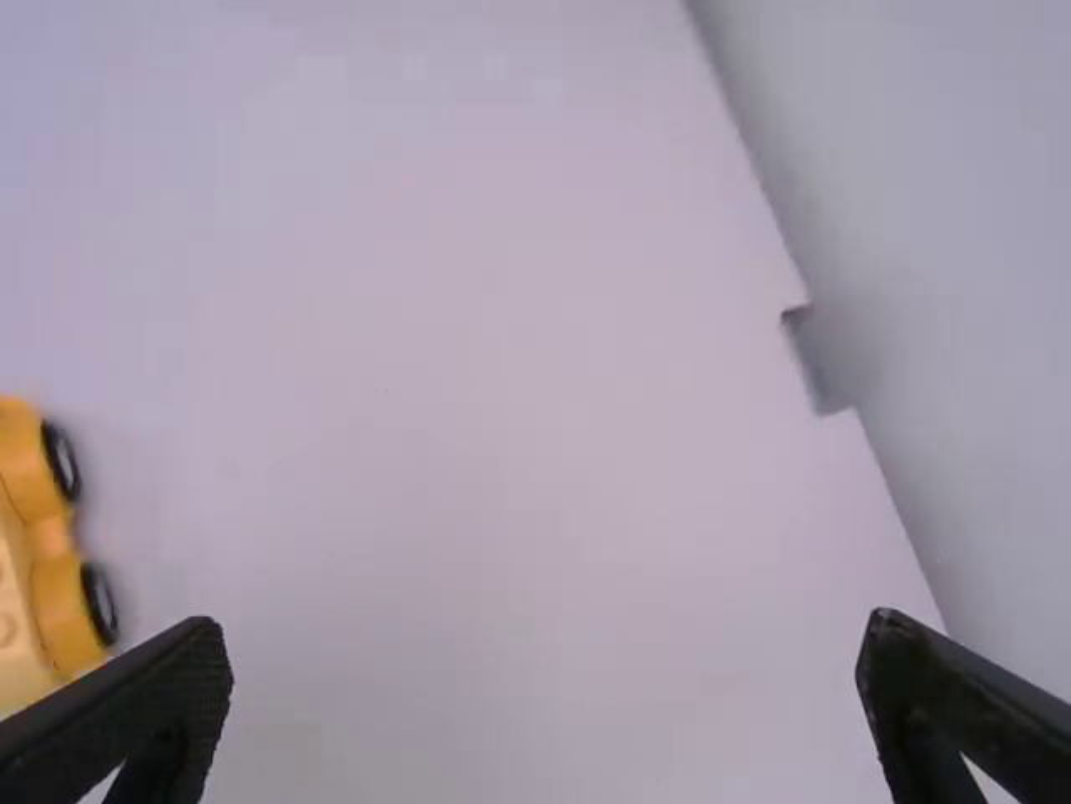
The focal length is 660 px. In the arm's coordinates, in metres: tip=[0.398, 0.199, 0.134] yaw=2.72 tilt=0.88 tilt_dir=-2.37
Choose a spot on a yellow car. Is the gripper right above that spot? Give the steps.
Yellow car: at (57, 610)
Going straight down, the gripper lands at: (360, 649)
Gap right in the image ≈ -0.091 m
Gap up in the image ≈ 0.012 m
Image right, in the arm's axes = (cos(yaw), sin(yaw)) = (cos(2.72), sin(2.72)) = (-0.912, 0.409)
Image up, in the arm's axes = (-sin(yaw), cos(yaw)) = (-0.409, -0.912)
Move = gap right × image right + gap up × image up = -0.091 × (-0.912, 0.409) + 0.012 × (-0.409, -0.912) = (0.078, -0.048) m
Target = tip + move = (0.398, 0.199) + (0.078, -0.048) = (0.476, 0.151) m
Length of the move = √(0.078² + (-0.048)²) = 0.092 m
Lined up (within 0.02 m)? 0.092 ≥ 0.02, so no
